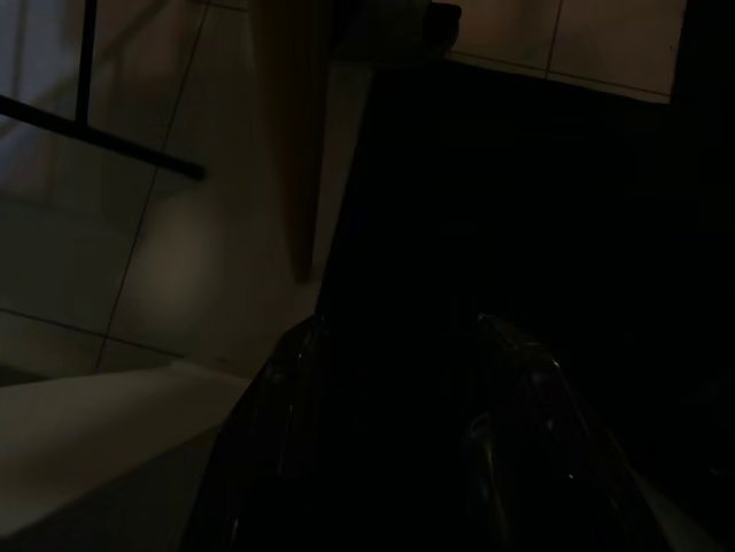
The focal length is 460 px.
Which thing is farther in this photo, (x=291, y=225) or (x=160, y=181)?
(x=160, y=181)

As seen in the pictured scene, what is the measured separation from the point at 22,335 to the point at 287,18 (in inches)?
32.57

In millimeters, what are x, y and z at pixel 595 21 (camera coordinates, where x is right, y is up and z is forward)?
(396, 451, 814)

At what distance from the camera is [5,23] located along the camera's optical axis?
0.856 m

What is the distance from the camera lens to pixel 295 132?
31.6cm

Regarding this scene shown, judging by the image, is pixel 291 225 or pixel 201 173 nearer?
pixel 291 225

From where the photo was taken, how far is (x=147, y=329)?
0.773 meters

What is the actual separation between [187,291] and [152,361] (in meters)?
0.131

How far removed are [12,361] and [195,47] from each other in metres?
0.638

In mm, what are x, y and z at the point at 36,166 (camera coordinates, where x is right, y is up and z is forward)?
(-613, 199, 827)

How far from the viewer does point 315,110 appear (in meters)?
0.313

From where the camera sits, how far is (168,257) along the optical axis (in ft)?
2.581

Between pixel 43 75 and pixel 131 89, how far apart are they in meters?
0.175

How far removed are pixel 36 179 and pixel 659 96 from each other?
111.3cm

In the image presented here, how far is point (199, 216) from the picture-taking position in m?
0.791

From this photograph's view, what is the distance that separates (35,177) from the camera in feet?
2.707

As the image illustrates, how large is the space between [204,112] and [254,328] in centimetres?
39.5

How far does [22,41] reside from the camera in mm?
850

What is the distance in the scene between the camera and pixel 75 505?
22.5cm

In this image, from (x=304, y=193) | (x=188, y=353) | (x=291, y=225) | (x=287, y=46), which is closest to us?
(x=287, y=46)

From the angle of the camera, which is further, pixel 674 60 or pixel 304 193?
pixel 674 60

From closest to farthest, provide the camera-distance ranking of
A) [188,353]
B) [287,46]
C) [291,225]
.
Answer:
[287,46], [291,225], [188,353]

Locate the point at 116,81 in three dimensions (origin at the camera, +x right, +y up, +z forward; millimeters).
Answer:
(-468, 355, 832)
